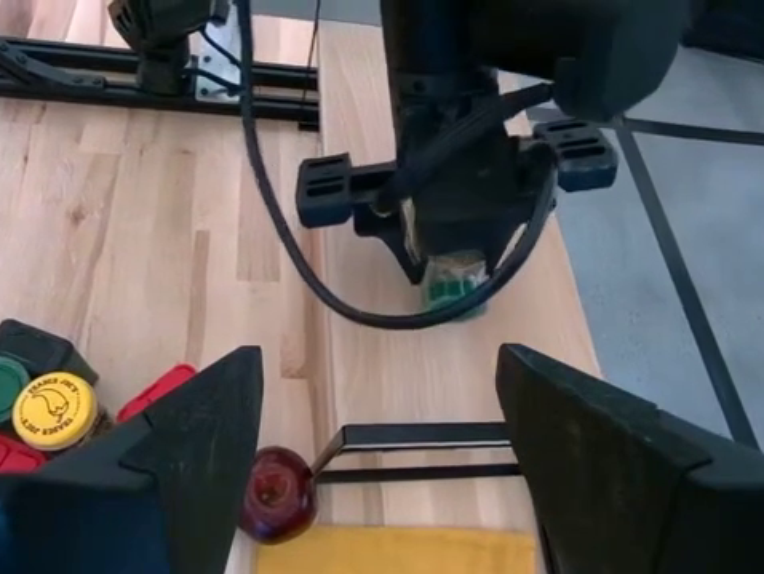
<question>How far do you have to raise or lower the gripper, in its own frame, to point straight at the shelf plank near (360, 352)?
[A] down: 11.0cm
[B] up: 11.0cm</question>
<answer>[A]</answer>
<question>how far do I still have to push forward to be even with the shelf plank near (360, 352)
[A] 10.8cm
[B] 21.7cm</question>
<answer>[B]</answer>
